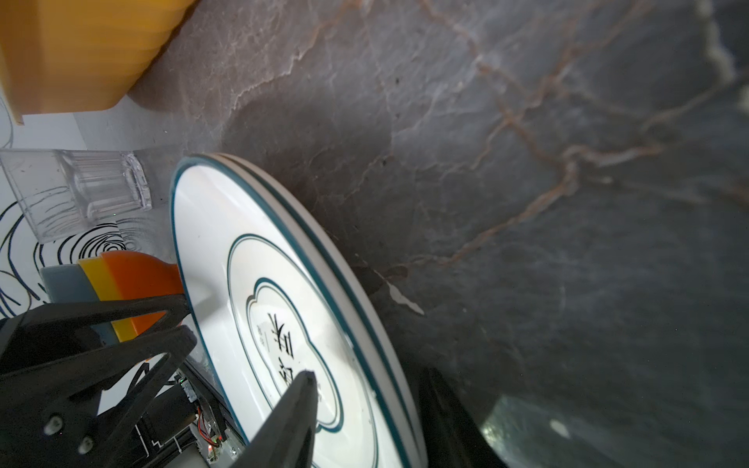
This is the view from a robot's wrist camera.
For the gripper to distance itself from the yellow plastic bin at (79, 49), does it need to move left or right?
right

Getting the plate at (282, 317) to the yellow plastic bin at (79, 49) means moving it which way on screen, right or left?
left

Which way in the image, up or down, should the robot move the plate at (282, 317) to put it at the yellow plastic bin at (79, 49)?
up

